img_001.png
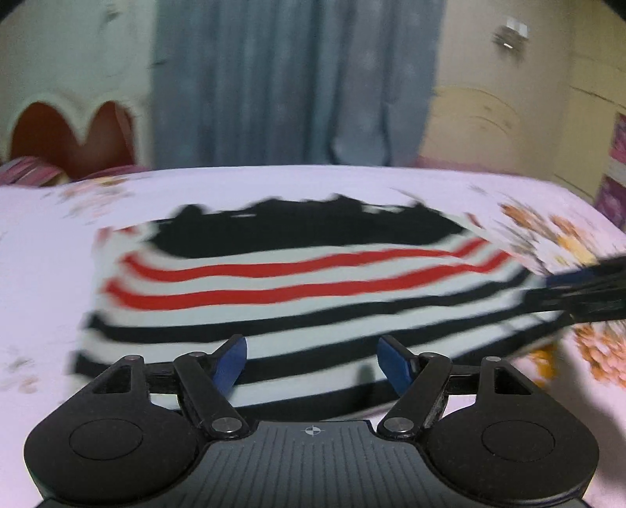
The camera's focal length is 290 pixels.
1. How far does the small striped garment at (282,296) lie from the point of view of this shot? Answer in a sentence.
From the look of it, the small striped garment at (282,296) is 22.9 centimeters from the camera.
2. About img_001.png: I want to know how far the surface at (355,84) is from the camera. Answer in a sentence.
Measured from the camera, the surface at (355,84) is 133.4 centimeters away.
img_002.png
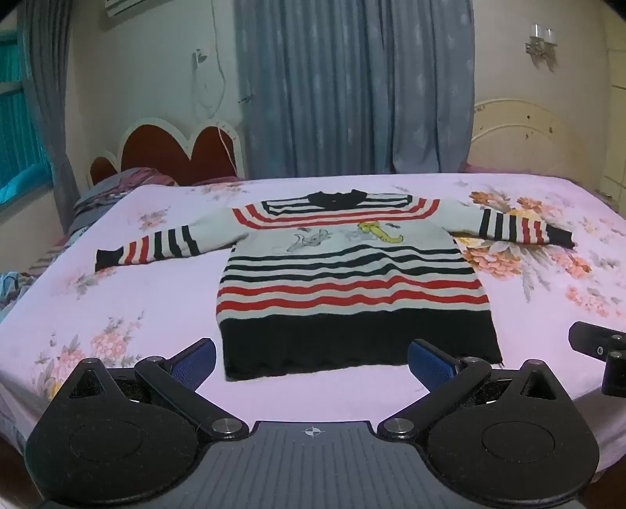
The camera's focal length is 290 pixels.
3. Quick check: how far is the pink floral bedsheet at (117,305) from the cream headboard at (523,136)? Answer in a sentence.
The 3D distance between the pink floral bedsheet at (117,305) and the cream headboard at (523,136) comes to 264.9 centimeters.
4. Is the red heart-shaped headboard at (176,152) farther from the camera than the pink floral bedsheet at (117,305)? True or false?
True
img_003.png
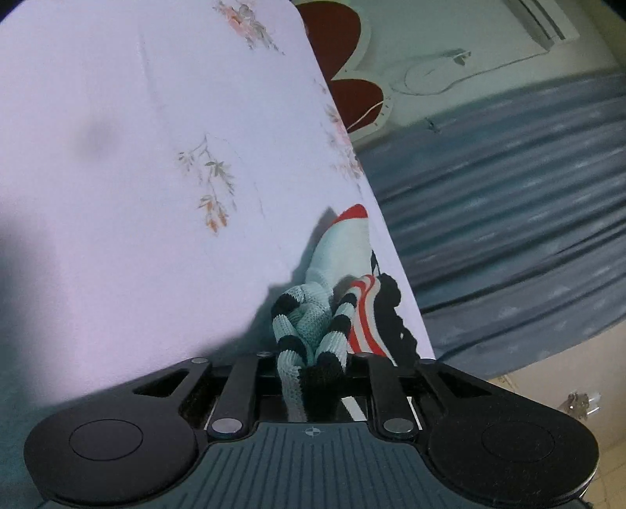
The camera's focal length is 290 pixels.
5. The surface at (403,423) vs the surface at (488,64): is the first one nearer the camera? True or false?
True
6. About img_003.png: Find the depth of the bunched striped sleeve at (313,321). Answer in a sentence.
The picture puts the bunched striped sleeve at (313,321) at a depth of 12.1 centimeters.
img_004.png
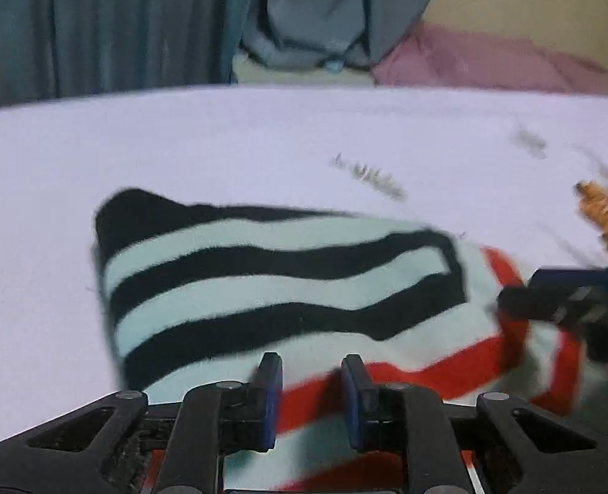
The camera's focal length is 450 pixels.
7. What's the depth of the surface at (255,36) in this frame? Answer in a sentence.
The depth at the surface at (255,36) is 133.6 centimeters.
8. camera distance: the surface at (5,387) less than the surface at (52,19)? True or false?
True
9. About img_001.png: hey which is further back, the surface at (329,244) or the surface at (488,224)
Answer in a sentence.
Comparing the surface at (329,244) with the surface at (488,224), the object at greater depth is the surface at (488,224).
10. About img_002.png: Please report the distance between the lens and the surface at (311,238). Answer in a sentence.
Relative to the camera, the surface at (311,238) sits at a depth of 59.8 centimeters.
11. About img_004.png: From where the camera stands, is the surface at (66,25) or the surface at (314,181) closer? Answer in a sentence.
Weighing the surface at (66,25) against the surface at (314,181) for camera distance, the nearer is the surface at (314,181).
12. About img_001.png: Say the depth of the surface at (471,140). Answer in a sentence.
The distance from the camera to the surface at (471,140) is 174.7 centimeters.
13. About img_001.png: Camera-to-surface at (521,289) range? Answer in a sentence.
In camera coordinates, the surface at (521,289) has a depth of 26.5 centimeters.
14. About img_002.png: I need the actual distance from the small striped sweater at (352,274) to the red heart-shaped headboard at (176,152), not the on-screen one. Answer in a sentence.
The red heart-shaped headboard at (176,152) lies at a distance from the small striped sweater at (352,274) of about 196.3 centimeters.
